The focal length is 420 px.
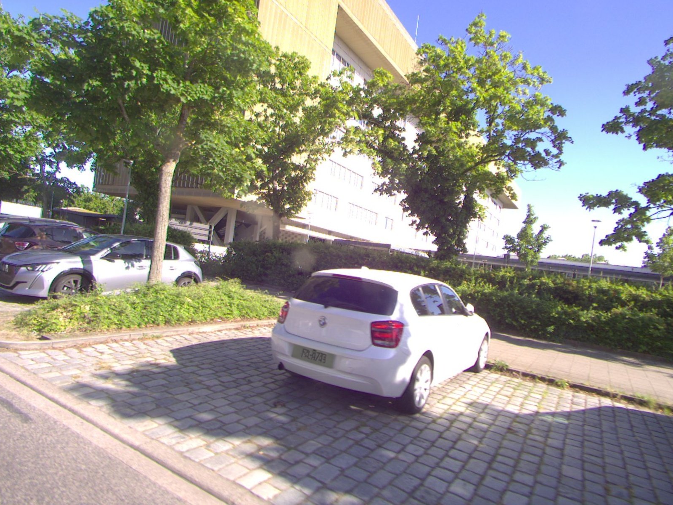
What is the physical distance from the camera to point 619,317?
9.41 m

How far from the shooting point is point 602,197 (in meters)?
12.5

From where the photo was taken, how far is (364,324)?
4.05 metres

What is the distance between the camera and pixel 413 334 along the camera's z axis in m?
4.19

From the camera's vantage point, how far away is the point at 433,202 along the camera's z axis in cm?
1336

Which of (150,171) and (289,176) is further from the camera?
(150,171)

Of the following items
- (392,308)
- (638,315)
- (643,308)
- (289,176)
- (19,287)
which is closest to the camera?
(392,308)

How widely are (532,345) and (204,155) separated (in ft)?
25.9

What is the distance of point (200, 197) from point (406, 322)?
104 ft

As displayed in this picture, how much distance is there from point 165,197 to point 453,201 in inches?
358

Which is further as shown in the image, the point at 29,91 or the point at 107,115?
the point at 107,115

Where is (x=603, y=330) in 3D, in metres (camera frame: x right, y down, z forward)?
(6.30, 1.78, 9.51)

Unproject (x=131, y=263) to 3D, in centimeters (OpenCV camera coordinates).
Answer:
(-436, 23, 904)

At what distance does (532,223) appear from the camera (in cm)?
2764

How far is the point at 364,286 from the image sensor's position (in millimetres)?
4456

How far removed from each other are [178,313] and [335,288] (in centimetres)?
348

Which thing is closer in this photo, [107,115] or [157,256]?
[157,256]

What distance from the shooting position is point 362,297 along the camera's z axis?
4719 mm

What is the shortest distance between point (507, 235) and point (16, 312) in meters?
28.1

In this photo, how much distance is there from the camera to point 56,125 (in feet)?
23.3

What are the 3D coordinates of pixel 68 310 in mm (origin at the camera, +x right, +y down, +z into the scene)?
(-3936, 827, 6238)

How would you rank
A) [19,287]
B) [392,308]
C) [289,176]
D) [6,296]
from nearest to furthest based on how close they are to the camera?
[392,308] → [19,287] → [6,296] → [289,176]

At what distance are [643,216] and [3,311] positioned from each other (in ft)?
49.0
